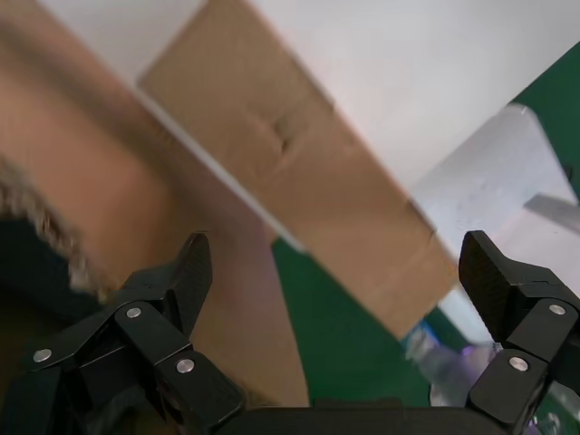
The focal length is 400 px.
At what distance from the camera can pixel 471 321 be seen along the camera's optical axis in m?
1.080

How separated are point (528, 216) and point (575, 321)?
36.18 inches

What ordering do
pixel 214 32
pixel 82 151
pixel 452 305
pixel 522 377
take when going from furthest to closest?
pixel 452 305 → pixel 82 151 → pixel 214 32 → pixel 522 377

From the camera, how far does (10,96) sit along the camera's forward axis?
0.953 feet

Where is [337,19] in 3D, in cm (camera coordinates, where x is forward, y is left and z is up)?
(37.8, -4.6, 19.0)

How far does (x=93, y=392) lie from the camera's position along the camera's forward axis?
0.323ft

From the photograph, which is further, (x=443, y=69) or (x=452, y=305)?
(x=452, y=305)

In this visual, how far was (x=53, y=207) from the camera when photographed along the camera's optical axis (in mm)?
209

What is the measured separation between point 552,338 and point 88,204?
0.254 metres

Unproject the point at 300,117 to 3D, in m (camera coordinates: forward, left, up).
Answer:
(0.164, -0.004, 0.041)

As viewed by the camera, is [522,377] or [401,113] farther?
[401,113]

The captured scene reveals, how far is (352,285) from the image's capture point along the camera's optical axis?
7.88 inches

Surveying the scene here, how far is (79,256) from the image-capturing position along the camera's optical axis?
0.215m

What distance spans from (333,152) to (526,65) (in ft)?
1.232

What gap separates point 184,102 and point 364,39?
0.293 meters

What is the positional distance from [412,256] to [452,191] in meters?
0.735

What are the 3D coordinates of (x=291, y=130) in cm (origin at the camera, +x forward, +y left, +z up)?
(16.5, -0.1, 3.6)

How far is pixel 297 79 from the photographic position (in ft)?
0.521

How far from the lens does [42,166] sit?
0.246m

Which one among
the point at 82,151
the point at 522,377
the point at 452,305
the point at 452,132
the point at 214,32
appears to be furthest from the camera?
the point at 452,305

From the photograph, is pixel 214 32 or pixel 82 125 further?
pixel 82 125

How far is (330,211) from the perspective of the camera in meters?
0.181

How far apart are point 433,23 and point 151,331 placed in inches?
16.21
